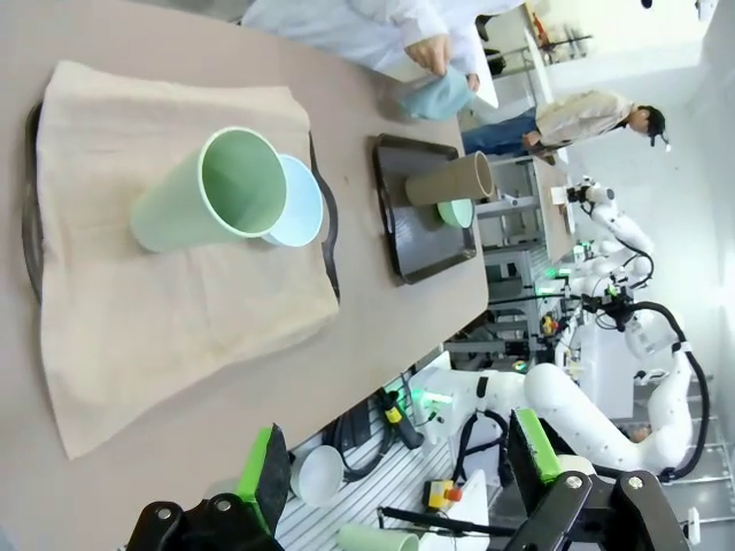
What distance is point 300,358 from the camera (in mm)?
556

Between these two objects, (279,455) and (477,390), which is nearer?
(279,455)

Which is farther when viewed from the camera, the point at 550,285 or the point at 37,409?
the point at 550,285

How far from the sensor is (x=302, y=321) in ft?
1.729

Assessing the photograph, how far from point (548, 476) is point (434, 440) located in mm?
1095

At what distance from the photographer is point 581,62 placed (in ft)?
11.301

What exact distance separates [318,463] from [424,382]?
1.520 ft

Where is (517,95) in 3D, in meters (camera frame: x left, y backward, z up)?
(-1.513, -3.745, 1.874)

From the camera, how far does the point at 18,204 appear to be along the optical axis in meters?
0.275

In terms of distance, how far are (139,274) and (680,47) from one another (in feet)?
14.994

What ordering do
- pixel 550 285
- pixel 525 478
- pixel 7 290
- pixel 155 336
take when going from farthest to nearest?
pixel 550 285 → pixel 155 336 → pixel 7 290 → pixel 525 478

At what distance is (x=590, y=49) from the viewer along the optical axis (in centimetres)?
361.4

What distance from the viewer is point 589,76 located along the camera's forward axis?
3424 mm

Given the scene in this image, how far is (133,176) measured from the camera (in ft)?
1.213

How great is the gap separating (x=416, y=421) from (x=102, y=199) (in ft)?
3.011

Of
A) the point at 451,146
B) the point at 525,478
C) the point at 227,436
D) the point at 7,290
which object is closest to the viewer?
the point at 525,478

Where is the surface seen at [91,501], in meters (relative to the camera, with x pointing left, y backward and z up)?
(0.267, -0.301, -0.212)

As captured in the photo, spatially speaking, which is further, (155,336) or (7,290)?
(155,336)

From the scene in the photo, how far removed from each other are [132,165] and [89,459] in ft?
0.966

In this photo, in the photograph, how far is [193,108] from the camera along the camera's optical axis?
419 mm

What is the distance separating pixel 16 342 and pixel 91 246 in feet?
0.381

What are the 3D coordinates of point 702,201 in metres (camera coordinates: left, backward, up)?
(-3.856, -3.642, 0.923)

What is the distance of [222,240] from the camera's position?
30.8 centimetres
